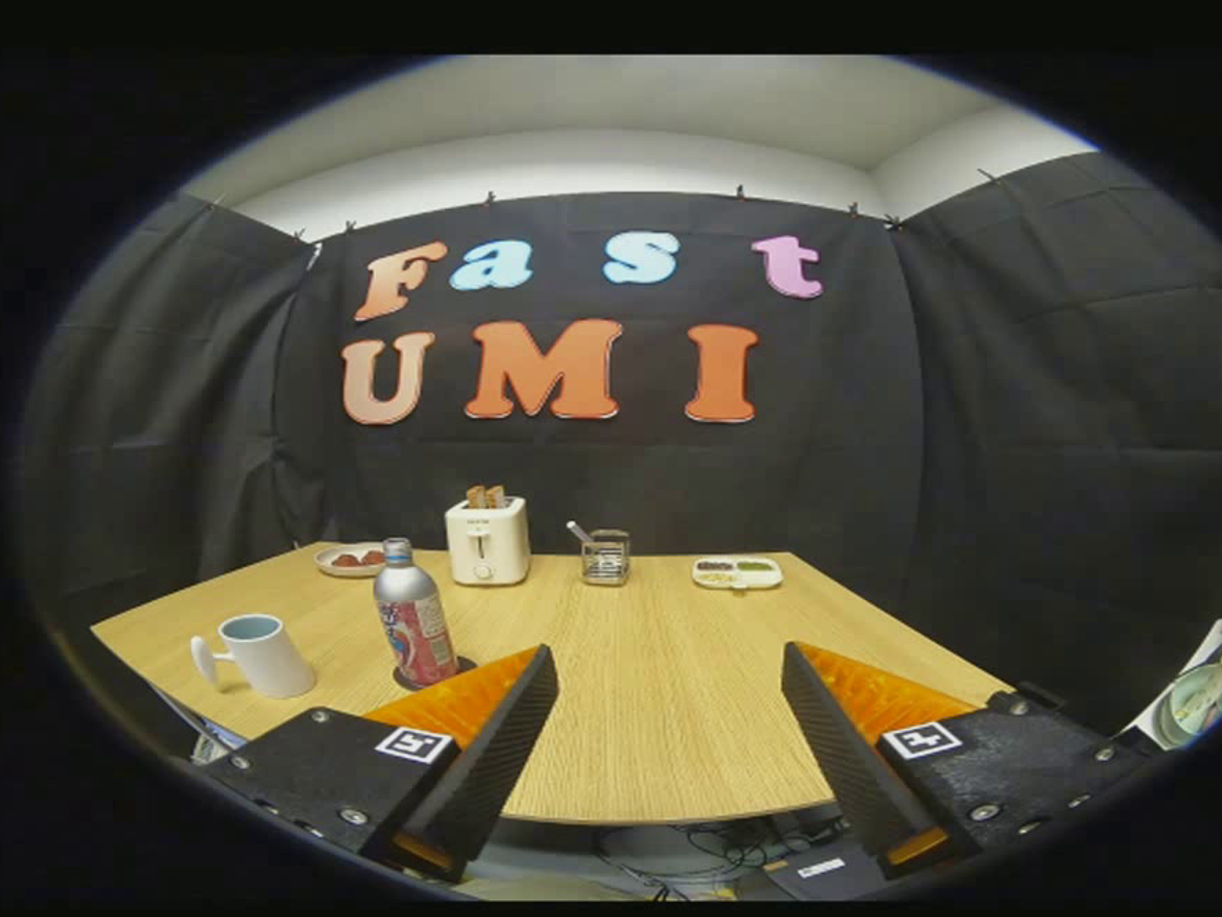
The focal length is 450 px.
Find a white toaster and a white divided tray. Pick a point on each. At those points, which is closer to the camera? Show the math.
White toaster: at (487, 531), depth ≈ 71.6 cm
White divided tray: at (727, 570), depth ≈ 83.7 cm
Comparison: 71.6 < 83.7
Answer: white toaster
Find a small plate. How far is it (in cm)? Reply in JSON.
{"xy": [358, 549], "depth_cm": 82.5}
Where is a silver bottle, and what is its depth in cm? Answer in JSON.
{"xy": [407, 598], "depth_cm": 33.0}
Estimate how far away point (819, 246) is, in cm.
89.9
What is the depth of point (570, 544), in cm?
100.1
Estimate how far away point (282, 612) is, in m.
0.481
